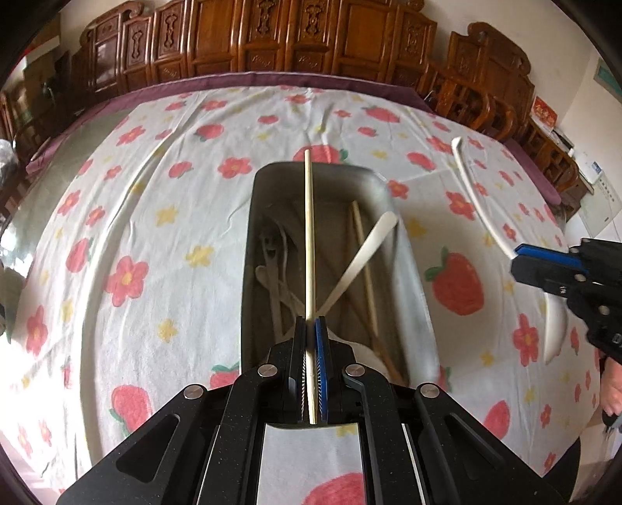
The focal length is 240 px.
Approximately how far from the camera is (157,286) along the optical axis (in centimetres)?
18.8

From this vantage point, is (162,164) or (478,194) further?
(478,194)

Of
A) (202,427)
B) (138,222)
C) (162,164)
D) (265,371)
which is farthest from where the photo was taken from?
(162,164)

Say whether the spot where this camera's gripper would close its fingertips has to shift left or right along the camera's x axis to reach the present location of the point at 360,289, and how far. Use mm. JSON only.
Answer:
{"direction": "right", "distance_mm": 44}

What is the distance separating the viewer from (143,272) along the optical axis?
0.631ft

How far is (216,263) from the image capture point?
207mm

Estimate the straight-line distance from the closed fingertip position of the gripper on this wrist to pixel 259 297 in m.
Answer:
0.076

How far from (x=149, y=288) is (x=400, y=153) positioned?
386 mm

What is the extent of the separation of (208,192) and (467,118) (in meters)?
0.885

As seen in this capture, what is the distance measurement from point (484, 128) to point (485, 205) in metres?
0.520

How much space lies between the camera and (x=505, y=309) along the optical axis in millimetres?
216

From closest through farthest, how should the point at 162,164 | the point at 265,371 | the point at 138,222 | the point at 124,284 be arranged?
the point at 265,371
the point at 124,284
the point at 138,222
the point at 162,164

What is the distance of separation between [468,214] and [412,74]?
1.048 m

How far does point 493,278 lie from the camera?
0.236 m

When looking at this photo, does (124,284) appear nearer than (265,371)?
No

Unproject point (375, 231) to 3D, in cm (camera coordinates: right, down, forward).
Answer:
(5.2, -2.6, 18.7)

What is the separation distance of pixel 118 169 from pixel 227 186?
215 mm

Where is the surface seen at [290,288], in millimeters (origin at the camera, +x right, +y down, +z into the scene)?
(-17, 21, 201)

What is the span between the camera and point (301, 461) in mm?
134

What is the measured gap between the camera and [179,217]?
22.8 cm

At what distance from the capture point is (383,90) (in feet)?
2.600

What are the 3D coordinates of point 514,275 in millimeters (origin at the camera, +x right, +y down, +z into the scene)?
(128, 7, 109)

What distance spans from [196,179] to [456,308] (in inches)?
13.10

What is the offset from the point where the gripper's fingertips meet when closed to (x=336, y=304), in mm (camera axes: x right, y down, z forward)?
(22, -1, 69)

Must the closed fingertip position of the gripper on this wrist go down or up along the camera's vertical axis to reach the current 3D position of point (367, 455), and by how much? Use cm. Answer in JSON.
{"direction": "down", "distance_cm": 1.6}

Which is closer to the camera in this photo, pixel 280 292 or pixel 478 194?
pixel 280 292

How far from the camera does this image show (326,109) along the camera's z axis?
38.6 cm
